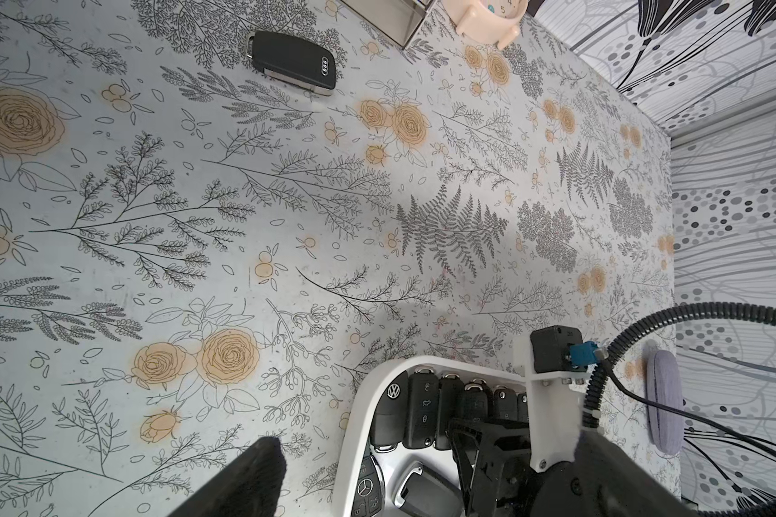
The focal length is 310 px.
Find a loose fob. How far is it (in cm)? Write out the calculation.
Pixel: (293, 61)
Edge pixels: (285, 81), (300, 37)
Span in the image = √((300 − 285)² + (81 − 37)²) = 46 px
Physical span ≈ 3.7 cm
Depth = focal length × physical span / span in the image = 310 × 3.7 / 46 = 24.9 cm
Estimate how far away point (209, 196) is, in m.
0.233
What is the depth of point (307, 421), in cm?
25.6
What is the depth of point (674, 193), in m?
0.717
